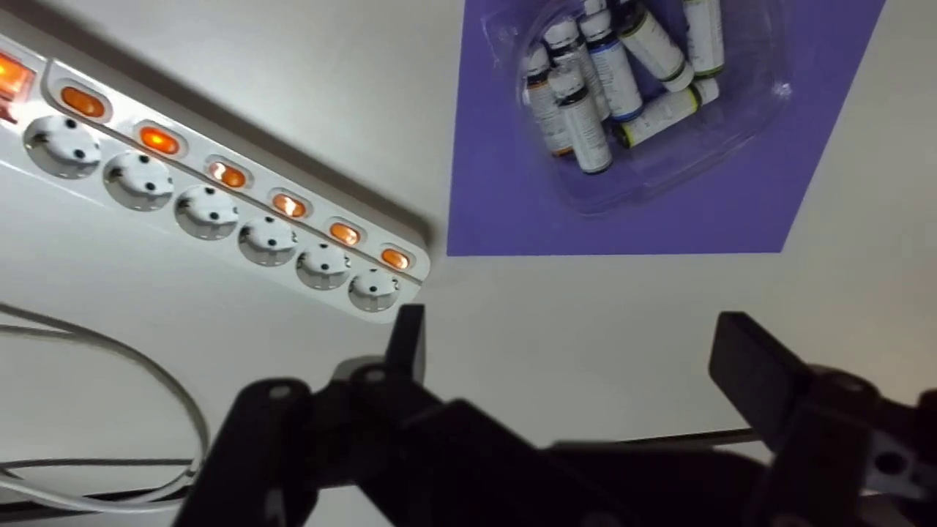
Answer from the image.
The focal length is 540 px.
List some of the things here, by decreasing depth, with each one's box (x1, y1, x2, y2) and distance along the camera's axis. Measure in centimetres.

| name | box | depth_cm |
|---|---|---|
| purple paper sheet | [447, 0, 884, 256] | 43.4 |
| clear plastic container | [483, 0, 794, 215] | 41.7 |
| small labeled bottle | [613, 79, 720, 148] | 39.8 |
| small labeled bottle | [548, 64, 612, 174] | 38.4 |
| small labeled bottle | [683, 0, 725, 78] | 37.9 |
| small labeled bottle | [525, 44, 572, 157] | 37.3 |
| small labeled bottle | [579, 10, 643, 122] | 36.5 |
| small labeled bottle | [544, 17, 610, 120] | 35.9 |
| small labeled bottle | [618, 0, 694, 92] | 35.2 |
| white power strip | [0, 36, 430, 323] | 32.4 |

